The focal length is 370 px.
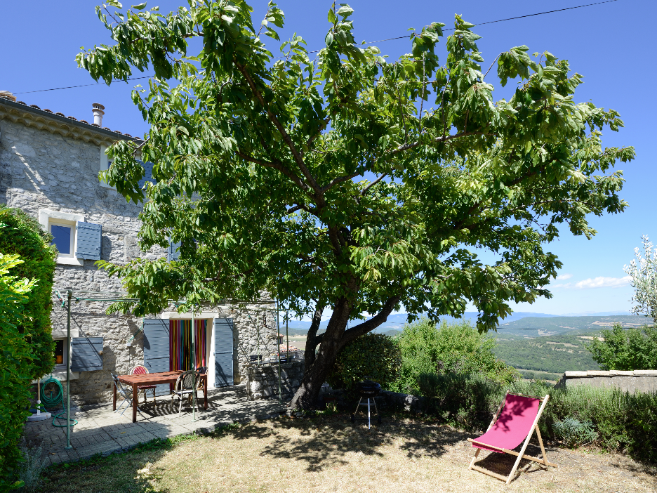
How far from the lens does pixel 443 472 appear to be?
5149mm

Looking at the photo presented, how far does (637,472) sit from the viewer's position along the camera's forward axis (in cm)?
517

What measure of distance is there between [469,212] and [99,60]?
576 centimetres

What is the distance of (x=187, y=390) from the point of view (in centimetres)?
942

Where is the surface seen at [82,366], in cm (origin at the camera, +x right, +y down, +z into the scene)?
(-570, 277, 846)

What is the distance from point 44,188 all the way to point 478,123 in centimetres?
912

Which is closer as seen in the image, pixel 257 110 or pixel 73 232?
pixel 257 110

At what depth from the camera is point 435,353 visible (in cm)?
1578

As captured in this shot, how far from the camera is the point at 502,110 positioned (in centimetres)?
382

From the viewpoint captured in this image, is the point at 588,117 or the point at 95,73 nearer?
the point at 95,73

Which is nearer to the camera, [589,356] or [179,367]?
[179,367]

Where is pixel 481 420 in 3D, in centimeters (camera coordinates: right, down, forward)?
(294, 335, 735)

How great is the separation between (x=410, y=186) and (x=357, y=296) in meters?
2.28

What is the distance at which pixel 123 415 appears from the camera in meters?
7.77

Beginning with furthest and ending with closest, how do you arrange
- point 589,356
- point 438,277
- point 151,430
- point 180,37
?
point 589,356 → point 151,430 → point 438,277 → point 180,37

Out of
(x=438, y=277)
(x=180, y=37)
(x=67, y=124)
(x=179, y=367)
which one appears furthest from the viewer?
(x=179, y=367)

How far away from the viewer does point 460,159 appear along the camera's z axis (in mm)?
7591

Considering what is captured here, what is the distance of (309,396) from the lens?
8.11 m

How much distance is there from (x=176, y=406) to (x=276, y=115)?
7.23 metres

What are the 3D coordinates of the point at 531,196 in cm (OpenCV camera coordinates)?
(337, -84, 638)

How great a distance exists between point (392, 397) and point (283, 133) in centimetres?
662

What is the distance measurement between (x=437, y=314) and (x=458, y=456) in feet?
9.02

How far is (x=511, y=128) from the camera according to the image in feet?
13.1
